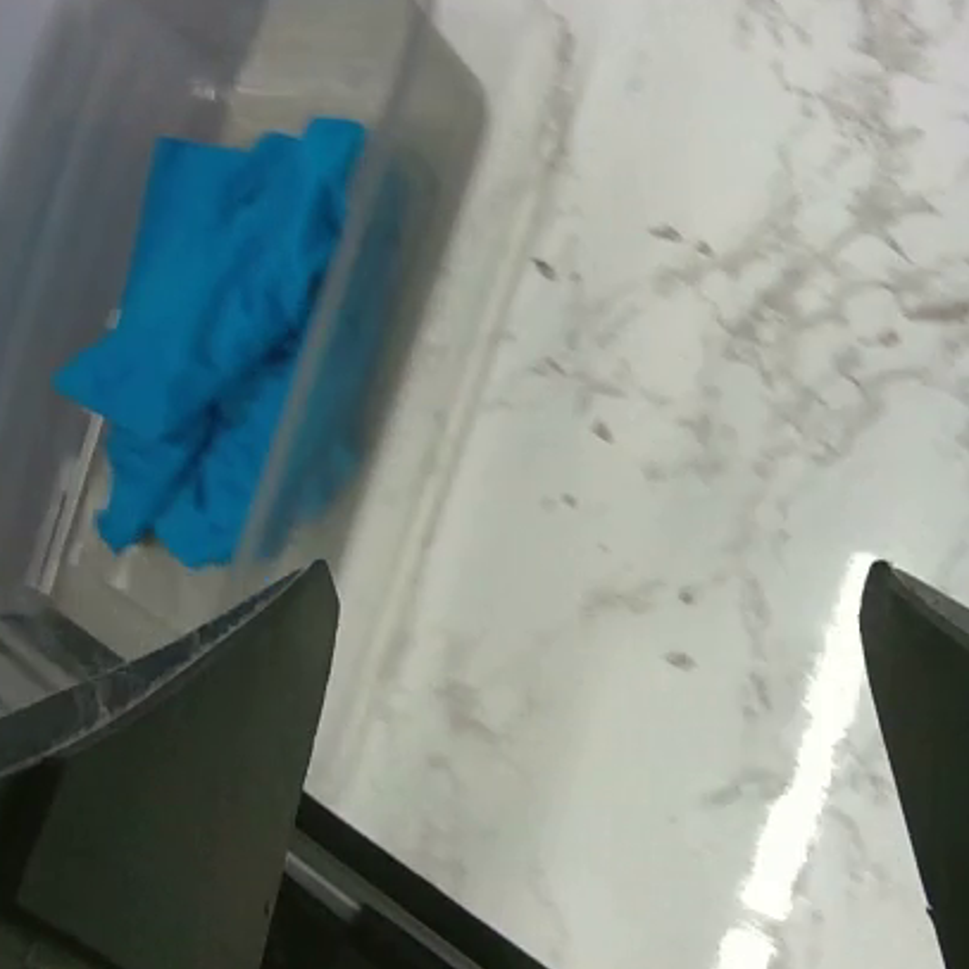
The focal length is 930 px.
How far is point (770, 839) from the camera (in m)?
0.34
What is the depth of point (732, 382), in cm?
38.3
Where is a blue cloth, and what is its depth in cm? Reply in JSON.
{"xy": [191, 379], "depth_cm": 46.9}
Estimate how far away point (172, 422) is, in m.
0.47
